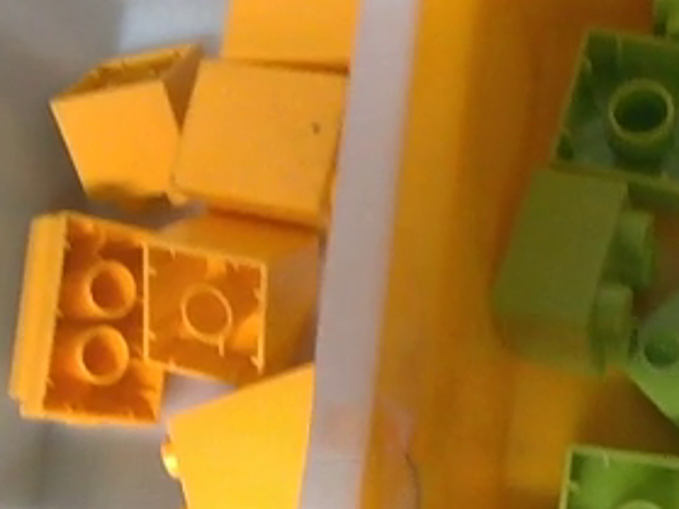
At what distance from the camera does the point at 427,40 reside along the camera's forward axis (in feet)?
0.519

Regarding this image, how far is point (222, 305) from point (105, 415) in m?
0.039

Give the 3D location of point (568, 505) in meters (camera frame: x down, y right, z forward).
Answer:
(0.049, 0.045, 0.187)

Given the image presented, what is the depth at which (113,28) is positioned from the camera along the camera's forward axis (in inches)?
10.58

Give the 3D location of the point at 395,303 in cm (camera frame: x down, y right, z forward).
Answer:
(0.8, 0.9, 15.0)

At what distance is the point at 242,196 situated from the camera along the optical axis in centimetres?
21.3

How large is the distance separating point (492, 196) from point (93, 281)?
103 millimetres

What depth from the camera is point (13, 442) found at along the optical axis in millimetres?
238

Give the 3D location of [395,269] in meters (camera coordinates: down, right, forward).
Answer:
(0.002, 0.009, 0.151)

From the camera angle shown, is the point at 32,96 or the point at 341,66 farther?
the point at 32,96

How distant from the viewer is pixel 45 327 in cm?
21.8

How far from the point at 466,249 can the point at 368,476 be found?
43 millimetres

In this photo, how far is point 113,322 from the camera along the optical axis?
0.231m

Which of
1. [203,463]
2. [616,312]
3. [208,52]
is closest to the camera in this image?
[616,312]

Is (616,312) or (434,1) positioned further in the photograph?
(616,312)

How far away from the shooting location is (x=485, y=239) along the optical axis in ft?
0.575

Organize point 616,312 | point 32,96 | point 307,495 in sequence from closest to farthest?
point 307,495
point 616,312
point 32,96

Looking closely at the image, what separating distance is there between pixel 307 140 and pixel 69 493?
0.372 feet

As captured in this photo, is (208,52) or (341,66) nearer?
(341,66)

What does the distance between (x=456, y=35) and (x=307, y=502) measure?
0.079 metres

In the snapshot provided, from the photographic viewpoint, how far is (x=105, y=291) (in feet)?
0.757

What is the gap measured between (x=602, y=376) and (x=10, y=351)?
0.467ft

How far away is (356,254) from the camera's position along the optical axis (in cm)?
15.5
